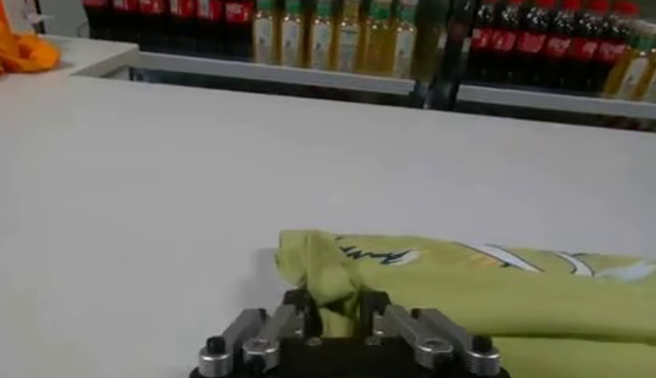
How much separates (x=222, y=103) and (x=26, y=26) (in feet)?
1.438

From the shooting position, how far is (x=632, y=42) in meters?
1.101

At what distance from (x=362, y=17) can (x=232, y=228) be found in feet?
2.995

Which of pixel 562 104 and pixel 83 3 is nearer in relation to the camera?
pixel 83 3

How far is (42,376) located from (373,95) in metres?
1.196

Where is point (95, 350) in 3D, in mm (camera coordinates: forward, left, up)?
(192, 116, -80)

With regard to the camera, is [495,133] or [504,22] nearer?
[495,133]

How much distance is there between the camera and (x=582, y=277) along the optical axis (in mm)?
268

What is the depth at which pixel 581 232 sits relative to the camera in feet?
1.126

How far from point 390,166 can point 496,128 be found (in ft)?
0.712

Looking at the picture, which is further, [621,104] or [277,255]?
[621,104]

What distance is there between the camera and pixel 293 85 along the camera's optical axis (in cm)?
125.2

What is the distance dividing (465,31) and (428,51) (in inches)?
3.76

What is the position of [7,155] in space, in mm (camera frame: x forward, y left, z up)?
(352, 292, 31)

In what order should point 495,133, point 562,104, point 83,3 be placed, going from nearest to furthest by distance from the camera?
point 495,133 → point 83,3 → point 562,104

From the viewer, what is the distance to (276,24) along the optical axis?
1033mm

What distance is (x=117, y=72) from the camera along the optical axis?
2.493ft

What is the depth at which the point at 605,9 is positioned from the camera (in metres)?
1.063

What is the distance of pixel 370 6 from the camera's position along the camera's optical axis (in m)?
1.041

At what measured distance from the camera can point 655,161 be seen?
50.5cm

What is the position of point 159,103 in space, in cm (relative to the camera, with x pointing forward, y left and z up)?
(49.9, 21.2, 10.7)

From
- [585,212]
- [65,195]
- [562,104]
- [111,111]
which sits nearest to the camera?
[65,195]

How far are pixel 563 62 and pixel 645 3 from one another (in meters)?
0.499
